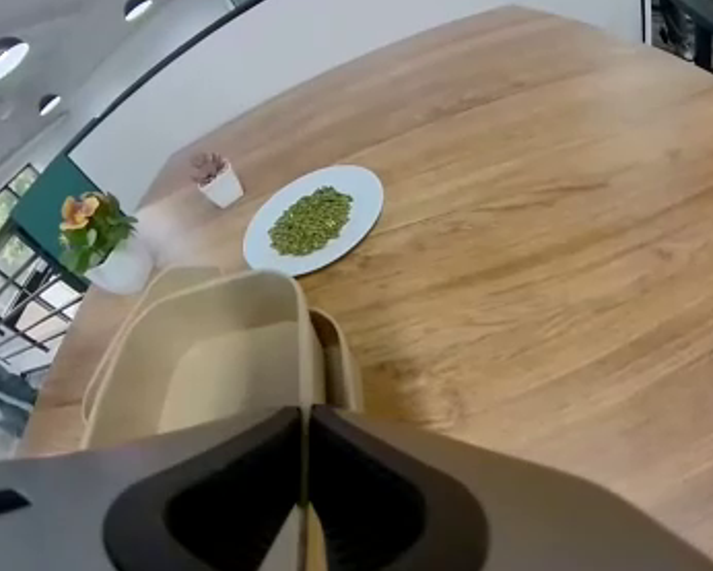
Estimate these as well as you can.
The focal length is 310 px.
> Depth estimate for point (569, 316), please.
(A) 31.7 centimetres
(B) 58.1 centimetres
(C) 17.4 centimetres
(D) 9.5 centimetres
(C)
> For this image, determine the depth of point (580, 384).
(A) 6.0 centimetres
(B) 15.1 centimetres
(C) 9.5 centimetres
(B)
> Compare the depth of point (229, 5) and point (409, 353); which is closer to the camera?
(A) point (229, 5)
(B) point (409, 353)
(B)
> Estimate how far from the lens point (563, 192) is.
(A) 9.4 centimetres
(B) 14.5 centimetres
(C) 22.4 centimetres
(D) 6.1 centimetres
(C)
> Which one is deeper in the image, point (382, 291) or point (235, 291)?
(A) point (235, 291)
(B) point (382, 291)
(B)
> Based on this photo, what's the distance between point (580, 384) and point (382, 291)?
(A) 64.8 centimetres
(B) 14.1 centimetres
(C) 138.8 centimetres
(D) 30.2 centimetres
(B)
